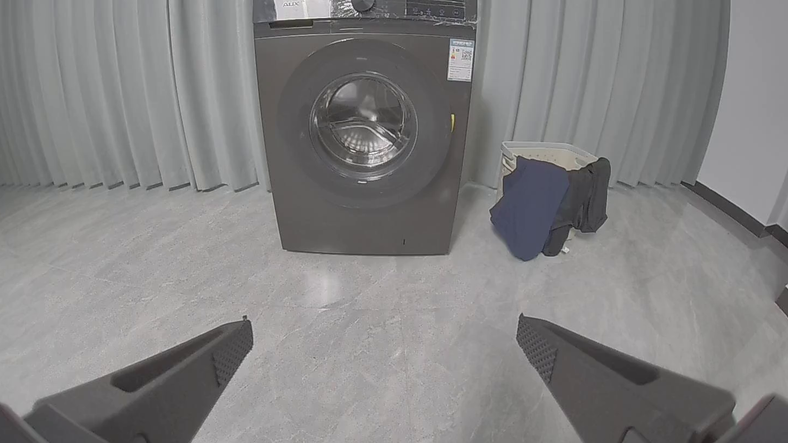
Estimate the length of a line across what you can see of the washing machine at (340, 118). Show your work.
Real size ~ 58.3 cm
Edges: (262, 116), (467, 123)
Apparent size = sqrt((467 - 262)**2 + (123 - 116)**2) = 205 px
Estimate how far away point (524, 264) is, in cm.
92.8
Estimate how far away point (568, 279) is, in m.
0.84
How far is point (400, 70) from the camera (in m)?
0.70
